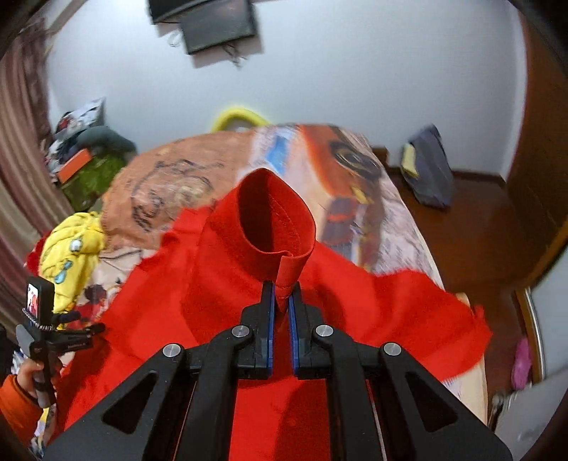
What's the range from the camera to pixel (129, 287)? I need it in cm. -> Roughly 38.8 cm
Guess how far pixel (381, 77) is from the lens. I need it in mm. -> Roughly 870 mm
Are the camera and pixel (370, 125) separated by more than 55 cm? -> Yes
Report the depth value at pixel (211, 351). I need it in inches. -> Roughly 2.5 in
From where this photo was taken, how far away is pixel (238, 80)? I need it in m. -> Roughly 0.988 m
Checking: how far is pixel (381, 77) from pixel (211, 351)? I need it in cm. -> Roughly 134.4 cm
